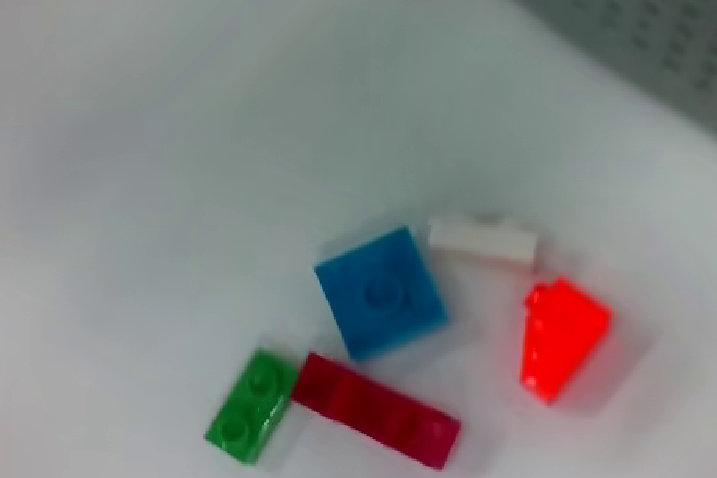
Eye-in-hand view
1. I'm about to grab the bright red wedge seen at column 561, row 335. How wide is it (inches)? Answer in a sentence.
The width across the bright red wedge seen at column 561, row 335 works out to 0.8 inches.
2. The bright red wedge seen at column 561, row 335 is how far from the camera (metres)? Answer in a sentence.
The bright red wedge seen at column 561, row 335 appears at a camera distance of 0.269 metres.
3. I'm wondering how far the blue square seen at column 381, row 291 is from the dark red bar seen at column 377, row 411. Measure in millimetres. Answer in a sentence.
In the real scene, the dark red bar seen at column 377, row 411 and the blue square seen at column 381, row 291 are separated by 35 millimetres, point to point.
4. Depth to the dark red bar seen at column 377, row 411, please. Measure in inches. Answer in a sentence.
The depth of the dark red bar seen at column 377, row 411 is 10.9 inches.
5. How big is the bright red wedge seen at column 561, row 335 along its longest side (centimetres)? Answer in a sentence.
A ruler laid along the bright red wedge seen at column 561, row 335 would read about 3.0 centimetres.
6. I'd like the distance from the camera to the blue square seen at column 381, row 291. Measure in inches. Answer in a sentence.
The camera is separated from the blue square seen at column 381, row 291 by 11.1 inches.
